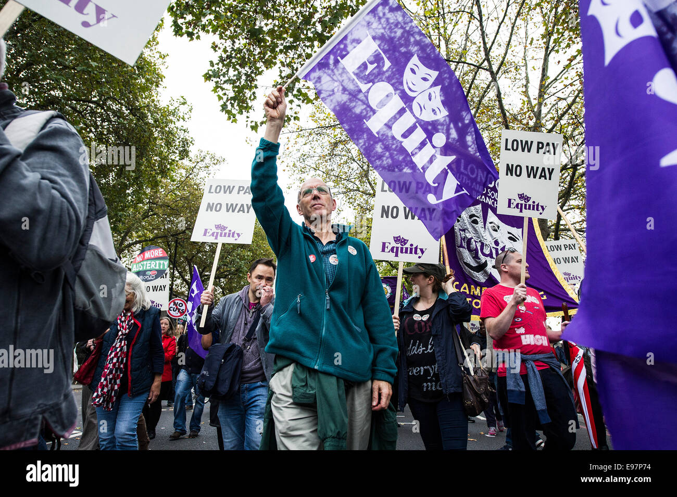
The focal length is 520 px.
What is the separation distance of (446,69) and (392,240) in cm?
264

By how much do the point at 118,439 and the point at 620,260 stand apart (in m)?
4.51

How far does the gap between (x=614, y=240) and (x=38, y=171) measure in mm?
1677

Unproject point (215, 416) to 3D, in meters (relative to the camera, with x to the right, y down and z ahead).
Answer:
(-1.11, 1.52, 4.73)

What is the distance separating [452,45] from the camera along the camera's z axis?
14391 millimetres

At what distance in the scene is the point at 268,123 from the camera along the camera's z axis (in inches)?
110

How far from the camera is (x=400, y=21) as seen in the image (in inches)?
151

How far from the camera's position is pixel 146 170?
17.3 m

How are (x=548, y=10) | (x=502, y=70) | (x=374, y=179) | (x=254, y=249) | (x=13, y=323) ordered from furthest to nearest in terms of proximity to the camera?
(x=254, y=249)
(x=374, y=179)
(x=502, y=70)
(x=548, y=10)
(x=13, y=323)

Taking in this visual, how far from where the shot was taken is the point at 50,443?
8031 millimetres

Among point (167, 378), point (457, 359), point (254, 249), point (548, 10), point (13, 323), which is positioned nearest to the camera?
point (13, 323)

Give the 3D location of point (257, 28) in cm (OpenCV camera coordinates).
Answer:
(-156, -425, 1011)

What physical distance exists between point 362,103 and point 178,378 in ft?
20.7

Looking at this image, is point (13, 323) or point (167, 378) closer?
point (13, 323)

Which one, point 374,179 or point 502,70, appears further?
point 374,179

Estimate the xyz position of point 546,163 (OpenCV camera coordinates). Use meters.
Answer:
(1.98, -0.81, 5.01)

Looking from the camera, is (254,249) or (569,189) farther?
(254,249)

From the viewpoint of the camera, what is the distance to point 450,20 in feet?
42.1

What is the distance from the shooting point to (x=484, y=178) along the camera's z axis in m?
4.07

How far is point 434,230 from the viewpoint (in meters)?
3.84

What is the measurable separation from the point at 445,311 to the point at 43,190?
386 centimetres

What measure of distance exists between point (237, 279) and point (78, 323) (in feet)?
110

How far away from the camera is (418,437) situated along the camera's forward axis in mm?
8344
